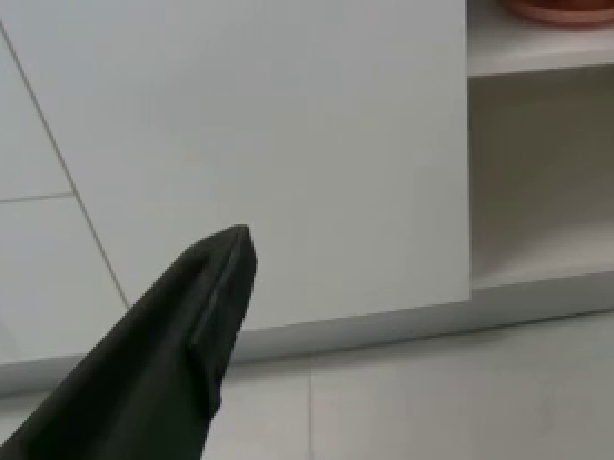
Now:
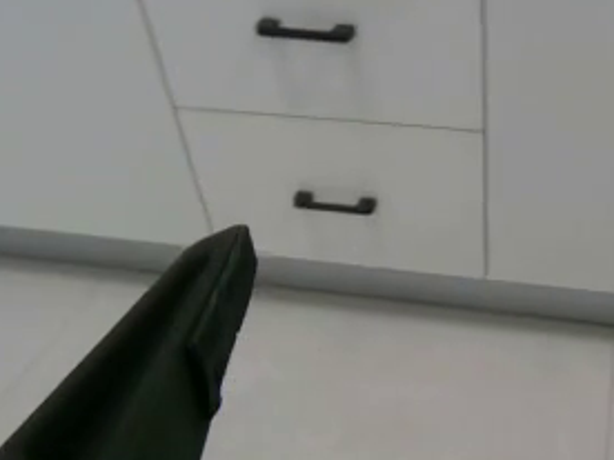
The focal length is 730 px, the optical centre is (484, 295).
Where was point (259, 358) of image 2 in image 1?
out of view
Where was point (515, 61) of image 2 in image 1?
[75, 112]
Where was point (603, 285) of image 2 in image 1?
[272, 321]
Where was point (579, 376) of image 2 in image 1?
[275, 420]
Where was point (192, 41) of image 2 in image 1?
out of view
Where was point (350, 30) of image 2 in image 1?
out of view
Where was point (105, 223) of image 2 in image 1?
out of view
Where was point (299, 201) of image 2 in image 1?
out of view
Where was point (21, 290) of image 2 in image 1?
out of view
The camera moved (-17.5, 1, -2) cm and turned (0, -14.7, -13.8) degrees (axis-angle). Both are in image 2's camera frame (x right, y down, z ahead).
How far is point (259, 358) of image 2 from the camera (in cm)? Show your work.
In image 1: out of view, so can't triangulate
Estimated depth ≈ 97.2 cm
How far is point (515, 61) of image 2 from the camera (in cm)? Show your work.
In image 1: (75, 112)
Lens distortion: small
With the camera's turn undone = (75, 112) rotated by (0, 14.7, 13.8) degrees = (341, 66)
Disparity in x = 341 - 515 = -174 px
Pixels from centre = 341 - 484 = -143 px
Depth = (focal length × move right - pixels from centre × move ahead) / disparity = (730 × (-17.5) - (-143) × (-2)) / (-174) = (-12775 - 286) / (-174) = -13061 / (-174) = 75.1 cm
